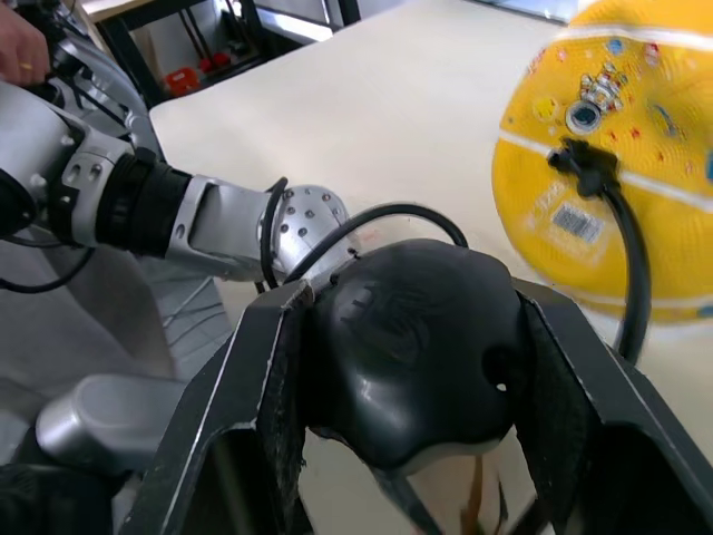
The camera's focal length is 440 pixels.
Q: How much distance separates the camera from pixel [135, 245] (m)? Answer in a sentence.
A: The range from the camera to pixel [135, 245] is 0.249 m.
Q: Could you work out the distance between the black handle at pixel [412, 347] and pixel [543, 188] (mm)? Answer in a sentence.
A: Going straight from the black handle at pixel [412, 347] to pixel [543, 188] covers 186 mm.
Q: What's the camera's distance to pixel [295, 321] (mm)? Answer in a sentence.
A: Pixel [295, 321] has a depth from the camera of 81 mm.
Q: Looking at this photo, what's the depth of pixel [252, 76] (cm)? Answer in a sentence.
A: In this image, the depth of pixel [252, 76] is roughly 69.4 cm.
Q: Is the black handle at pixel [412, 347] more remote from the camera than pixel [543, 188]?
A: No.
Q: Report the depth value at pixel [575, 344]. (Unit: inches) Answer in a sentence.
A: Pixel [575, 344] appears at a camera distance of 2.6 in.
